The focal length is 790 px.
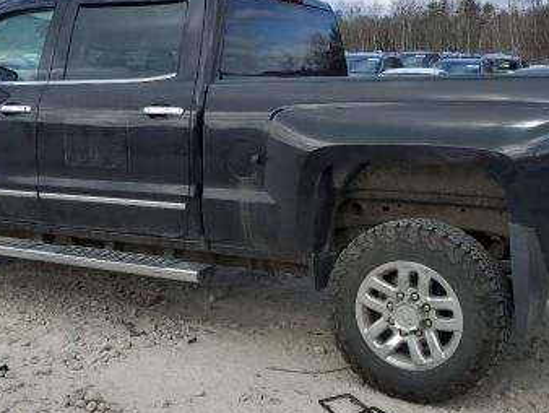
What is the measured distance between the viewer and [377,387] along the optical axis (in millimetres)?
3853

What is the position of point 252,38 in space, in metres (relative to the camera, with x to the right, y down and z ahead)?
(-0.13, -0.97, 4.55)

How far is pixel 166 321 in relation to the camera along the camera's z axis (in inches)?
195

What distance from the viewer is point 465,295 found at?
356cm

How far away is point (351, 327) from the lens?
3.84 metres

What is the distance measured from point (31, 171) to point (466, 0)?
70.2 m

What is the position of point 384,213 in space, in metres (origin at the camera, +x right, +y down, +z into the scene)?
(0.58, 0.04, 4.17)

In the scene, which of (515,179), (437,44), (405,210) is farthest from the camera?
(437,44)

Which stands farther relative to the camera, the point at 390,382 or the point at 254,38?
the point at 254,38

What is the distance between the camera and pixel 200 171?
4163 mm

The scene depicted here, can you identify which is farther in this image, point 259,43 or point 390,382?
point 259,43

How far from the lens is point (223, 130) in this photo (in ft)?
13.3

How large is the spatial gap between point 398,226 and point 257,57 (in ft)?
4.71

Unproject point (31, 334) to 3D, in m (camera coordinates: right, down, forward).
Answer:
(-1.45, 0.76, 4.70)

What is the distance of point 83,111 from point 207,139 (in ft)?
2.70

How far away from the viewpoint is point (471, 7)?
6709 centimetres

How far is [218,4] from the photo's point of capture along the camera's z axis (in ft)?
14.1

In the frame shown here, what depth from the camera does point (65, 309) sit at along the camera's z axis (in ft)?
16.9

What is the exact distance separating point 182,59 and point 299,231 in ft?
3.79

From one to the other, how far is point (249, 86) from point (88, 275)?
2481mm

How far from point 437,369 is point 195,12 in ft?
7.42

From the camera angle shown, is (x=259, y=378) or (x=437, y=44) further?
(x=437, y=44)

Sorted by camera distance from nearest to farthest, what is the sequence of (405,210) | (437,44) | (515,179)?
(515,179) < (405,210) < (437,44)
